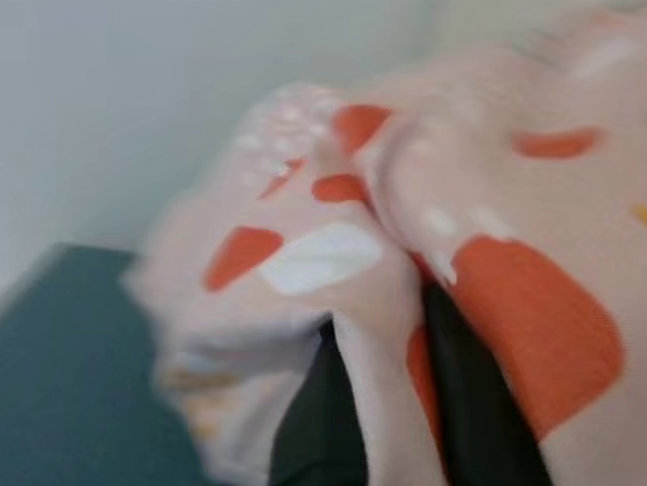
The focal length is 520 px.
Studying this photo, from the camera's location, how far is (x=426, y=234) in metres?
0.092

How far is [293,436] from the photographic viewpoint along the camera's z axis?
6.5cm

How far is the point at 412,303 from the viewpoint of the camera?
8.1 cm

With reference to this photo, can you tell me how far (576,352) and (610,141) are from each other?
0.199 feet

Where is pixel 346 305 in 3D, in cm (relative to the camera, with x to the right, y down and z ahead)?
(0.4, 0.9, 7.8)

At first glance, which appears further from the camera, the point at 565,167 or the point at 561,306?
the point at 565,167

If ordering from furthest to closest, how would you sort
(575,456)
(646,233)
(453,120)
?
(453,120) → (646,233) → (575,456)

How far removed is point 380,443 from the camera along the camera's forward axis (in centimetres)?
6.2

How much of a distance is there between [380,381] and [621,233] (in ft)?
0.161

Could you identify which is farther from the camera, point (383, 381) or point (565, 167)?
point (565, 167)

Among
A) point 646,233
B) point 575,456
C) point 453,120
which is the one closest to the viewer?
point 575,456

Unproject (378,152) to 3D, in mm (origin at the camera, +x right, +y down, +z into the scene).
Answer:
(12, -20, 112)

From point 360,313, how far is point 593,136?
72 mm

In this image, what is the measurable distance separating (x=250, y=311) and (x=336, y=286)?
0.065 feet

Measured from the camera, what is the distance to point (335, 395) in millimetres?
66

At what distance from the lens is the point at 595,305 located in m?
0.071

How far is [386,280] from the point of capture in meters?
0.082

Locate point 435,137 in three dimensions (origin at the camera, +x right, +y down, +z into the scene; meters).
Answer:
(0.024, -0.023, 0.111)

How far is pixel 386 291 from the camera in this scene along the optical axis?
0.080 meters

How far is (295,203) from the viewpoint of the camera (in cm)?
11.5

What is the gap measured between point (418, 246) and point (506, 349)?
28 mm

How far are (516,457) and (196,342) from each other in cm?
6.8
